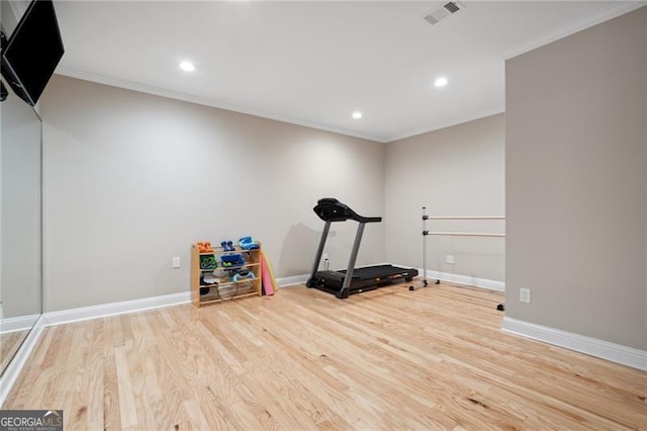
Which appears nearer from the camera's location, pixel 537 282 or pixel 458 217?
pixel 537 282

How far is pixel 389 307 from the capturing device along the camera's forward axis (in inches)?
133

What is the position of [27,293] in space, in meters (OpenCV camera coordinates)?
(-2.51, 0.66, 2.48)

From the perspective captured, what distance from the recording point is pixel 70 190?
2.93m

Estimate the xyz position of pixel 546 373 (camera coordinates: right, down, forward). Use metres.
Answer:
(1.47, 1.04, 1.92)

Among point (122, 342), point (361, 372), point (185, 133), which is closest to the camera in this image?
point (361, 372)

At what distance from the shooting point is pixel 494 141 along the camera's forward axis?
13.6ft

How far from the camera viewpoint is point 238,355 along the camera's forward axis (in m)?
2.19

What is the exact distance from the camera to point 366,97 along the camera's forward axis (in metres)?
3.73

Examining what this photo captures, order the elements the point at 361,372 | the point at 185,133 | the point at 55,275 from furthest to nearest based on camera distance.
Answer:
1. the point at 185,133
2. the point at 55,275
3. the point at 361,372

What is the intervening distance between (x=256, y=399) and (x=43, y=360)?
1679 millimetres

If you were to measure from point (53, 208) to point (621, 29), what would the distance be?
499cm

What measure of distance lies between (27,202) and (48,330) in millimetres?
1167

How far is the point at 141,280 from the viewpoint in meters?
3.28

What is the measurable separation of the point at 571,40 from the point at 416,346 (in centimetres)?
272

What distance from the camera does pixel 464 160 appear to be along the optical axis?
4.51m

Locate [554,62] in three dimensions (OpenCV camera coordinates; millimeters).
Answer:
(1905, -1263, 2410)

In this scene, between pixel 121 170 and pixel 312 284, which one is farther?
pixel 312 284

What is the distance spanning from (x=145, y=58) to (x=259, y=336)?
278 centimetres

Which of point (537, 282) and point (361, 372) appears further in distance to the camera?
point (537, 282)

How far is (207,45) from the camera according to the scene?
101 inches

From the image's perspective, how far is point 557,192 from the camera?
237 cm

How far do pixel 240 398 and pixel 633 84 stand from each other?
3311 mm
